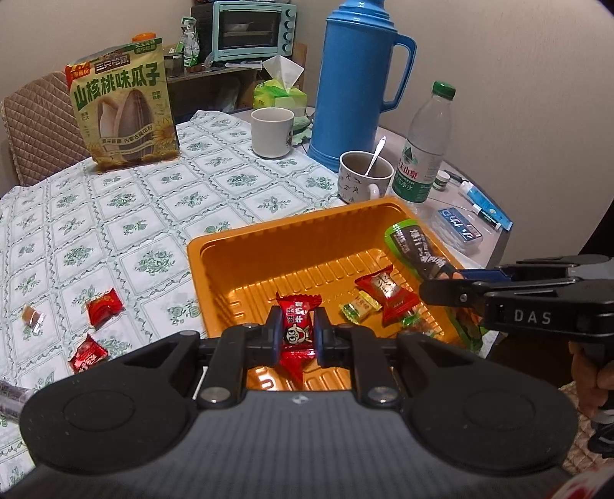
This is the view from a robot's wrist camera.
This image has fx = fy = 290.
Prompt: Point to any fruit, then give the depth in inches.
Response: No fruit in view, so I can't say.

Prompt: Guess how far the surface at (324,157) is from the lens. [inches] Reply in plain English.
Response: The camera is separated from the surface at (324,157) by 20.9 inches.

Prompt: At which pixel can you see any worktop, and how far away, in inches?
Response: (115,215), 15.4 inches

